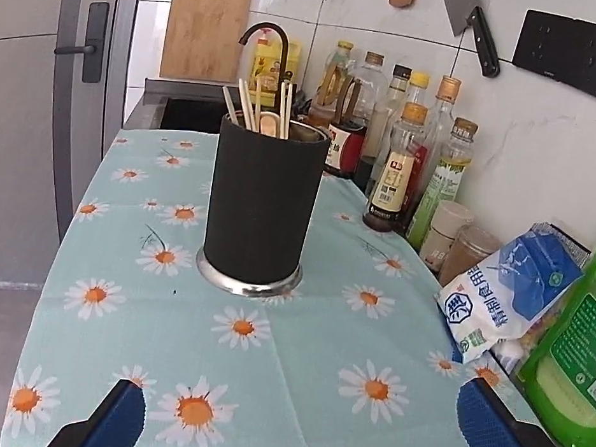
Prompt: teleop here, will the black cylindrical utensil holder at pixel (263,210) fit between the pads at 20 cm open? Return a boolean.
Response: true

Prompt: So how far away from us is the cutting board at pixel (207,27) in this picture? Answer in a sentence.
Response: In this image, the depth of the cutting board at pixel (207,27) is roughly 103.5 cm.

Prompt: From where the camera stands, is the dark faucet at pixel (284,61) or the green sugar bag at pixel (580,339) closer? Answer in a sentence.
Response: Between the dark faucet at pixel (284,61) and the green sugar bag at pixel (580,339), the one closer to the camera is the green sugar bag.

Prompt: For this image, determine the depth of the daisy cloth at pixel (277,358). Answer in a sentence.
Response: The daisy cloth at pixel (277,358) lies at roughly 33.4 cm from the camera.

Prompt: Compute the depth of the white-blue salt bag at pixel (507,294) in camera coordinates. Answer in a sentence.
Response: Relative to the camera, the white-blue salt bag at pixel (507,294) sits at a depth of 39.2 cm.

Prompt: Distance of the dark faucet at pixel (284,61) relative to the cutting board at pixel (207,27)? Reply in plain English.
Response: Straight-line distance, the cutting board at pixel (207,27) to the dark faucet at pixel (284,61): 28.4 cm.

